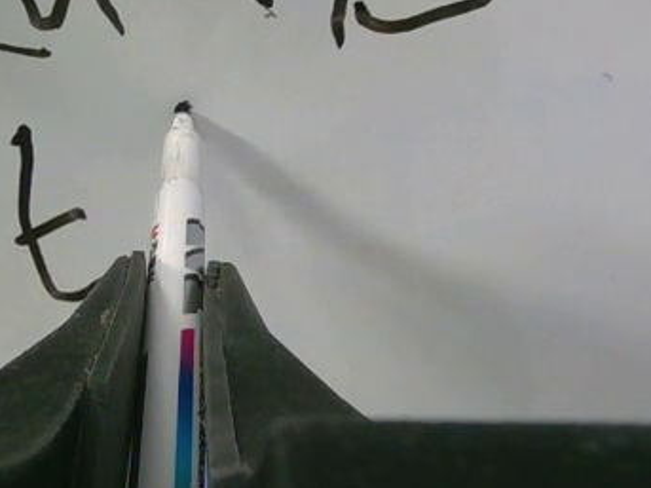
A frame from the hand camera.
depth of the spot at pixel <310, 219>
Answer in centimetres. A rough figure will do.
Answer:
~20 cm.
depth of the spot at pixel <631, 249>
Answer in centimetres. A rough figure will do.
Answer:
~21 cm.
depth of the spot at pixel <498, 33>
Answer in centimetres. A rough figure will do.
Answer:
~17 cm.
depth of the spot at pixel <268, 92>
Answer in centimetres. A rough figure will do.
Answer:
~18 cm.
depth of the spot at pixel <205, 63>
Answer in centimetres. A rough figure will do.
Answer:
~18 cm.
depth of the spot at pixel <192, 285>
Answer in centimetres. A rough figure will do.
Answer:
~14 cm.
